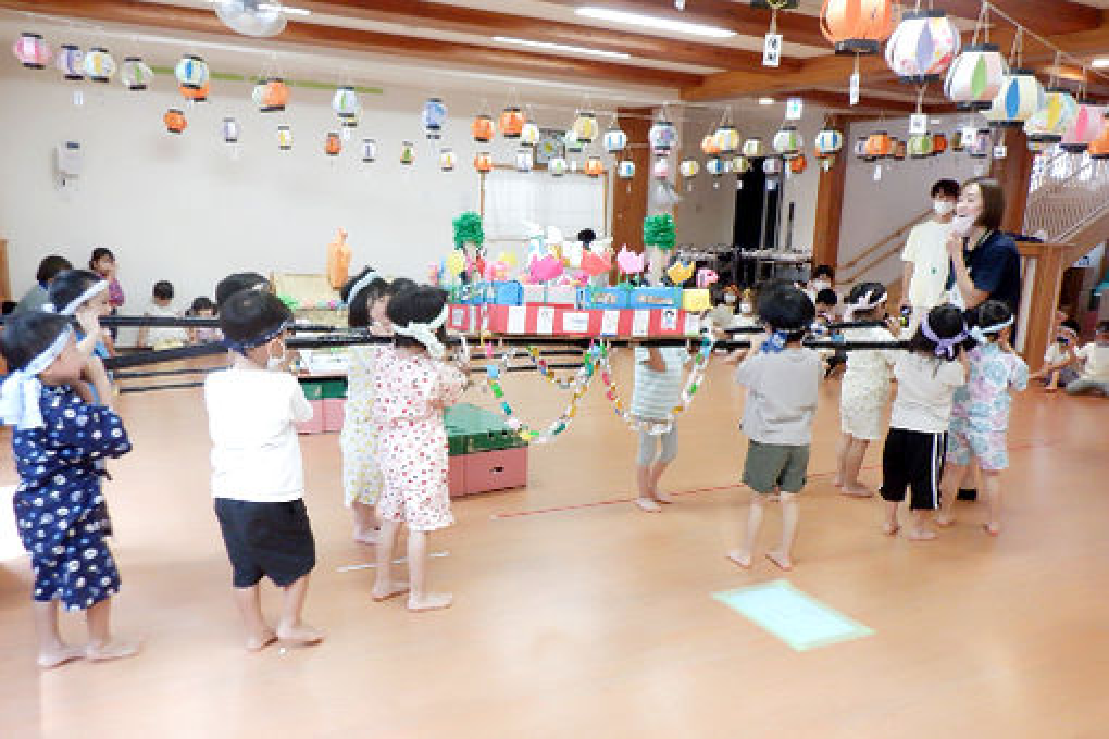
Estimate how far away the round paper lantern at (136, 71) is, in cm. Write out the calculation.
Edge pixels: (136, 56), (136, 91)
True span ≈ 28.0 cm
Span in pixels = 91 − 56 = 35 px
Focal length ≈ 770 px
Distance from the camera = focal length × true span ÷ span in pixels = 770 × 28.0 ÷ 35 = 616.0 cm
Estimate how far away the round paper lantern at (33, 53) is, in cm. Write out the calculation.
Edge pixels: (12, 50), (49, 50)
True span ≈ 28.4 cm
Span in pixels = 49 − 12 = 37 px
Distance from the camera = focal length × true span ÷ span in pixels = 770 × 28.4 ÷ 37 = 591.0 cm
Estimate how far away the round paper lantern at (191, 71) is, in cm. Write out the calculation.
Edge pixels: (174, 71), (209, 71)
True span ≈ 27.0 cm
Span in pixels = 209 − 174 = 35 px
Distance from the camera = focal length × true span ÷ span in pixels = 770 × 27.0 ÷ 35 = 594.0 cm
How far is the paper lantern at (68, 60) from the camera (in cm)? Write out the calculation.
Edge pixels: (70, 44), (71, 80)
True span ≈ 29.1 cm
Span in pixels = √((71 − 70)² + (80 − 44)²) = 36 px
Distance from the camera = focal length × true span ÷ span in pixels = 770 × 29.1 ÷ 36 = 622.4 cm
